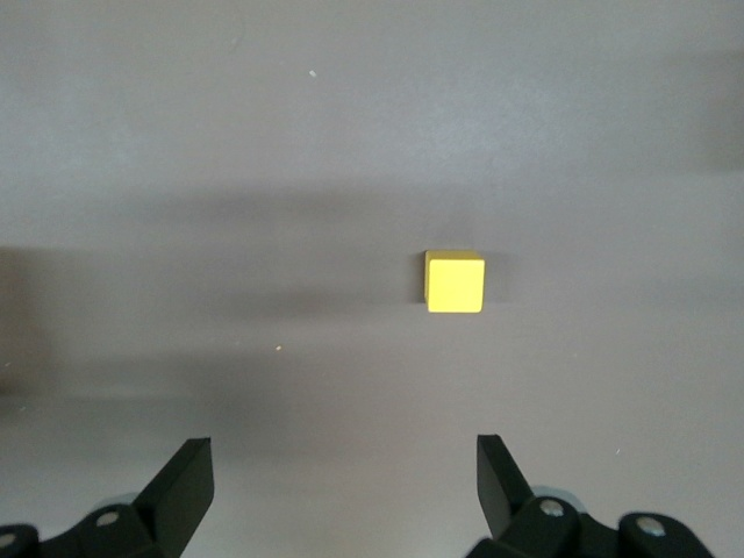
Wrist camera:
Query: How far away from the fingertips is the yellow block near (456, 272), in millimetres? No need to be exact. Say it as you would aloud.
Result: Two hundred sixty-five millimetres.
